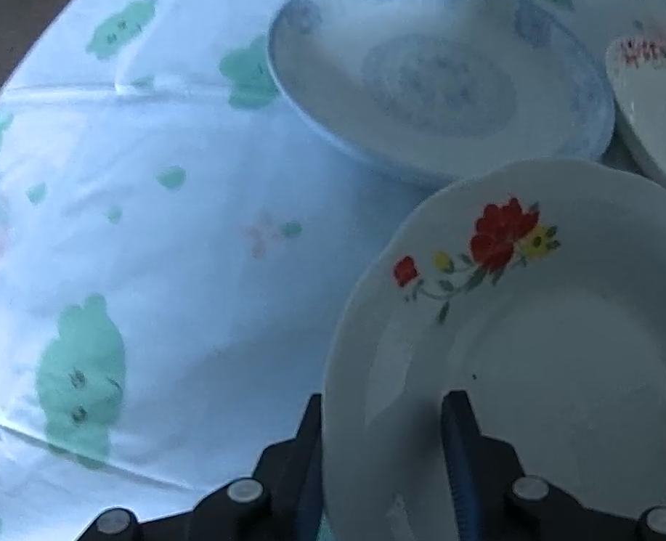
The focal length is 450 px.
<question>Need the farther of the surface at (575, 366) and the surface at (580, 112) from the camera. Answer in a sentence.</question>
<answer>Comparing how far the surface at (575, 366) and the surface at (580, 112) are from the camera, the farther is the surface at (580, 112).</answer>
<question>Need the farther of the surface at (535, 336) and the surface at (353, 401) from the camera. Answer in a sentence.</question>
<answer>Comparing how far the surface at (535, 336) and the surface at (353, 401) are from the camera, the farther is the surface at (535, 336).</answer>
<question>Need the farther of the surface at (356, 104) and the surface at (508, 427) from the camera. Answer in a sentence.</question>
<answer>Comparing how far the surface at (356, 104) and the surface at (508, 427) are from the camera, the farther is the surface at (356, 104).</answer>
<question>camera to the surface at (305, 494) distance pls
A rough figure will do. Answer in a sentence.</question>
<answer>The range from the camera to the surface at (305, 494) is 8 centimetres.</answer>
